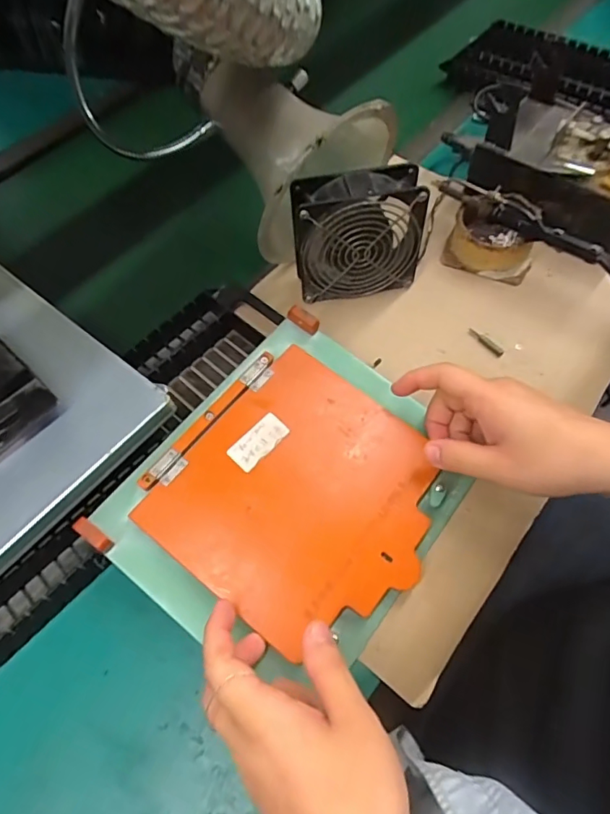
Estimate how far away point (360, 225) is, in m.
0.462
